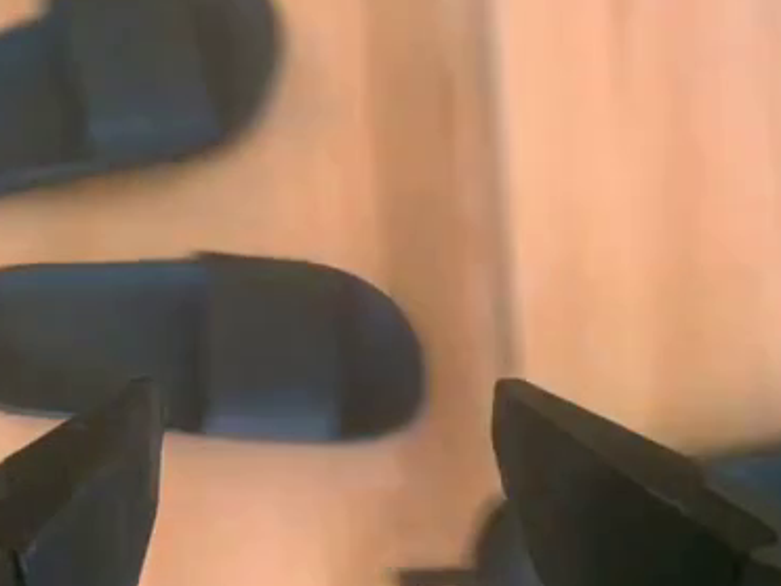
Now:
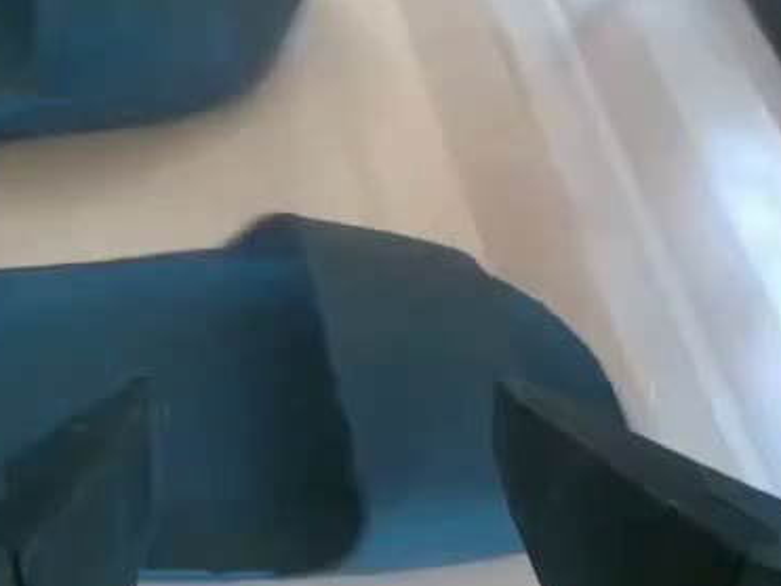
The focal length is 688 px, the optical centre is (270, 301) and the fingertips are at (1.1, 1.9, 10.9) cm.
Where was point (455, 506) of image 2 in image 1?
[284, 411]
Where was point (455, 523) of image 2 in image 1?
[284, 420]
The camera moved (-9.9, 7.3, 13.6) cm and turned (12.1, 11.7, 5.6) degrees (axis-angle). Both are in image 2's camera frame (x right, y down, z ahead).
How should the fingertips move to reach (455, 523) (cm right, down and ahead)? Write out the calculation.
Same point in image 1: (284, 420)
Lens distortion: small
Without the rotation = (284, 420) rotated by (-12.1, -11.7, -5.6) degrees = (158, 586)
Parallax in x = 158 - 455 = -297 px
Pixels from centre = 158 - 270 = -112 px
Depth = (focal length * move right - pixels from centre * move ahead) / parallax = (688 * (-9.9) - (-112) * 13.6) / (-297) = (-6811.2 - (-1523.2)) / (-297) = -5288 / (-297) = 17.8 cm
Right of the camera = (x - centre x) * depth / focal length = (455 - 270) * 17.8 / 688 = 4.8 cm
Down from the camera = (y - centre y) * depth / focal length = (523 - 301) * 17.8 / 688 = 5.7 cm
Offset = (right, down, depth) - fingertips = (4.8, 5.7, 17.8) - (1.1, 1.9, 10.9) = (3.7, 3.8, 6.9) cm
Is that point where the fingertips would close? no
